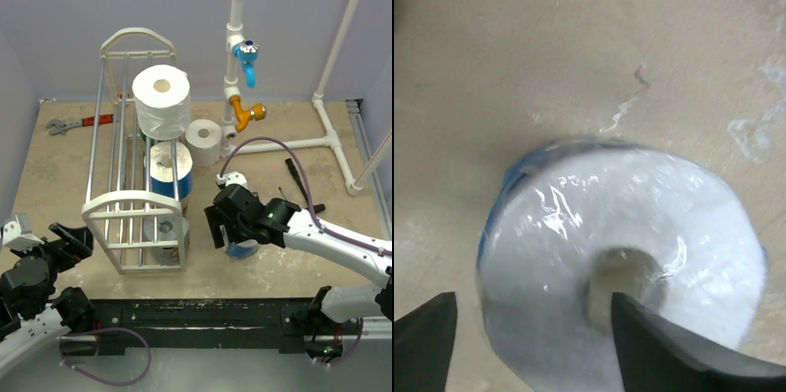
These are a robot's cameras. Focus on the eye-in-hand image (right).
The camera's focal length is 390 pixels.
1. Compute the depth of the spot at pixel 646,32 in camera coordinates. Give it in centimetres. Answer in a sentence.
The spot at pixel 646,32 sits about 23.9 cm away.
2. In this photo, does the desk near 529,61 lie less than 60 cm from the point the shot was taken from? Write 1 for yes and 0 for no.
1
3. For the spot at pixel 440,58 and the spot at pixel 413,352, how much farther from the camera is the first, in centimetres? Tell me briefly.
Approximately 14.0 cm.
